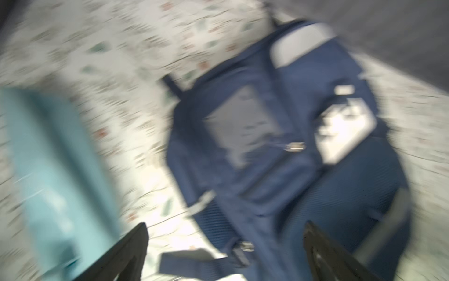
* **hand lateral shift for the bag @ [281, 155]:** 7.9 cm right.
* **measured fingertip distance to the strap @ [167, 79]:** 26.0 cm.
